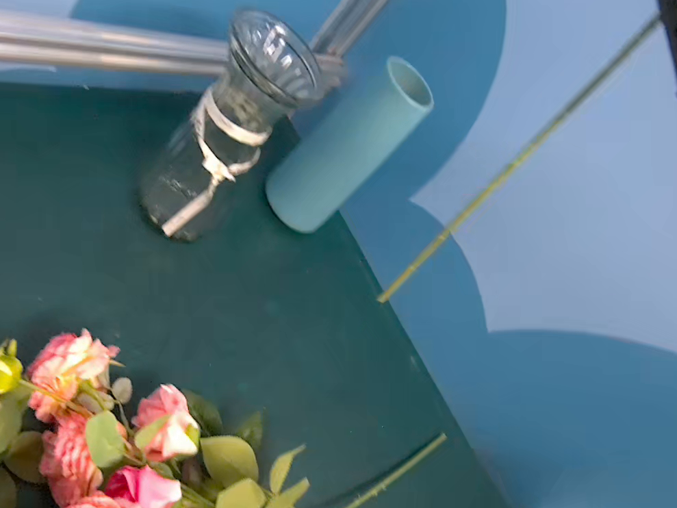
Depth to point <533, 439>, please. 716 mm
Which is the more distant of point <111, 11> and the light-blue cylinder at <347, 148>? the light-blue cylinder at <347, 148>
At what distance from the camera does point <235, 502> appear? 334 mm
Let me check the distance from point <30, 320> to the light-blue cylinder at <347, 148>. 391 mm
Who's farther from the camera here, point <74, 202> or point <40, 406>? point <74, 202>
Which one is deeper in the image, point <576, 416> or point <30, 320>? point <576, 416>
